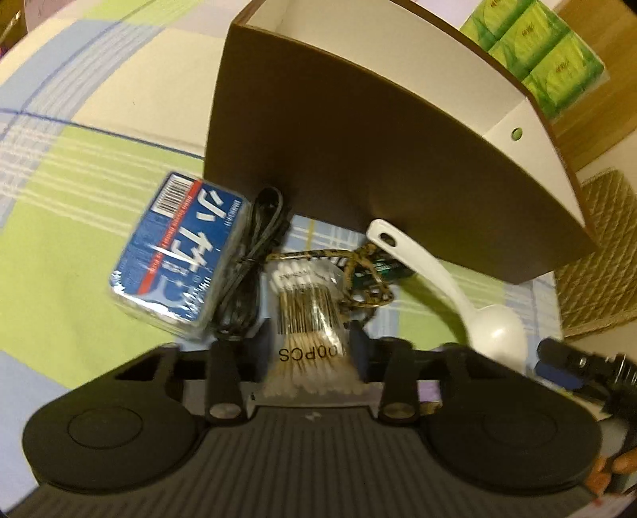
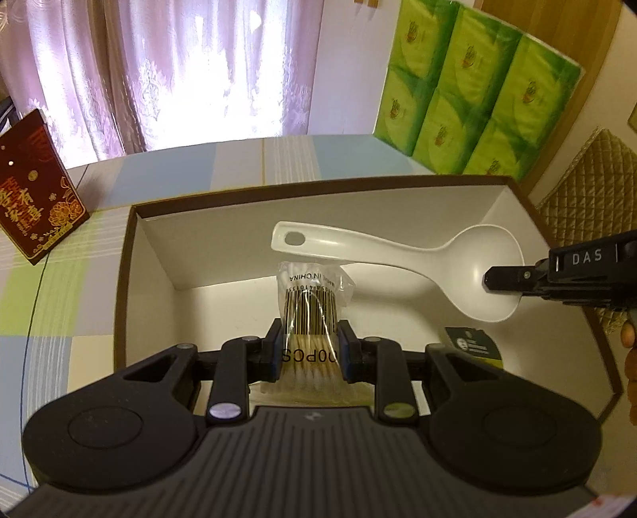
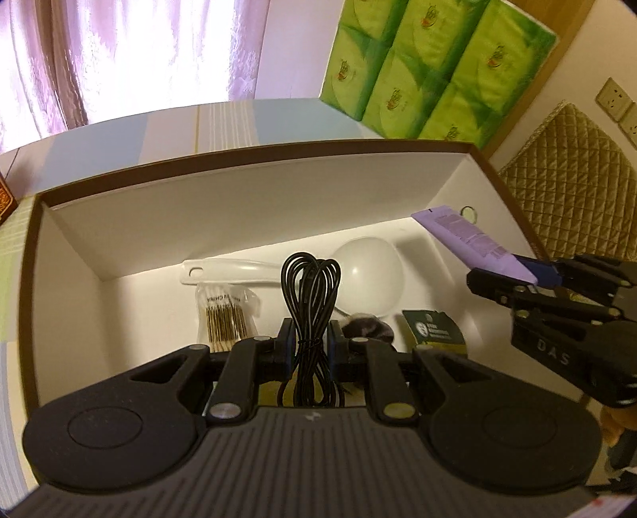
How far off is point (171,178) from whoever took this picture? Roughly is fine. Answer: 6 inches or so.
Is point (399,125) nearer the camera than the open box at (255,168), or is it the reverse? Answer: The open box at (255,168) is closer.
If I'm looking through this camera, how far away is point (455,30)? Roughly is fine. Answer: Point (455,30) sits about 9 inches away.
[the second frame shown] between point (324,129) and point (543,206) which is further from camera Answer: Point (324,129) sits farther back.
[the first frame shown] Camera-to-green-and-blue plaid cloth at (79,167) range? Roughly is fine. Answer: About 6 inches.
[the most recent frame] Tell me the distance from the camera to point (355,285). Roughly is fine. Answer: Point (355,285) sits about 10 inches away.
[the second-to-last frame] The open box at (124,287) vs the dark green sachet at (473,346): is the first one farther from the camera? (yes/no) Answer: No
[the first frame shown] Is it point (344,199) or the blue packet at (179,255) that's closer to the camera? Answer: It's the blue packet at (179,255).
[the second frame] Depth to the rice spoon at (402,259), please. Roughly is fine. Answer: About 7 inches.
